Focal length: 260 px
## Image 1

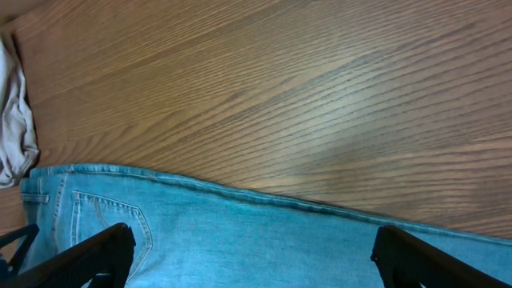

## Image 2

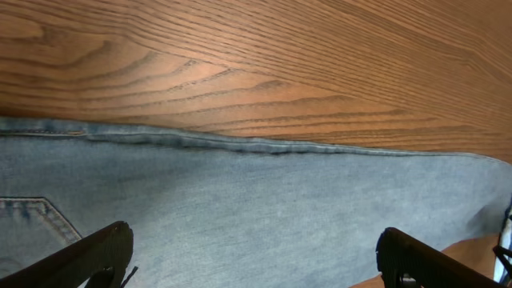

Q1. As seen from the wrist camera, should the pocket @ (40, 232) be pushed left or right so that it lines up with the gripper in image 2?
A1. Right.

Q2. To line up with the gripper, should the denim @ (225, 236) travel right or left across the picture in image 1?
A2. Right.

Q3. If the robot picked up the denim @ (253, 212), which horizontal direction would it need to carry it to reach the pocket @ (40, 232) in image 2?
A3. Left.

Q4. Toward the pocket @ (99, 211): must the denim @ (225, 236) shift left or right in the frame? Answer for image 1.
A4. Left.

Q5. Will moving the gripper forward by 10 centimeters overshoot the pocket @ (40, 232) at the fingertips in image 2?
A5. Yes.

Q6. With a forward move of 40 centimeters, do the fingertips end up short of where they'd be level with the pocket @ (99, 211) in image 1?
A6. No.

